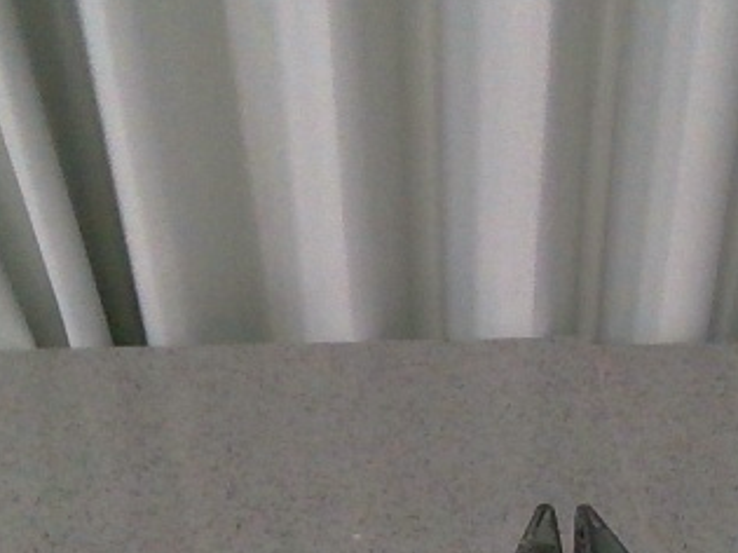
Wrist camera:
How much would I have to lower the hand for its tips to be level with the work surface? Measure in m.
0.286 m
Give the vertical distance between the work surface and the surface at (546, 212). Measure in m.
0.094 m
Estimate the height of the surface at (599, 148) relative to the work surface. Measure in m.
0.128 m
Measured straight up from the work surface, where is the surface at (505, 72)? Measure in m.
0.193 m
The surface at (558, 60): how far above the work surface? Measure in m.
0.201 m
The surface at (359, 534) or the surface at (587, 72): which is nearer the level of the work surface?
The surface at (359, 534)
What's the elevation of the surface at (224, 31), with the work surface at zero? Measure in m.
0.214 m
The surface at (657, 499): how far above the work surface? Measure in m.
0.000 m
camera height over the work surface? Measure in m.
0.356 m
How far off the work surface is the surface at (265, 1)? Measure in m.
0.237 m
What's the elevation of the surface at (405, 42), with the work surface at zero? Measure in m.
0.204 m
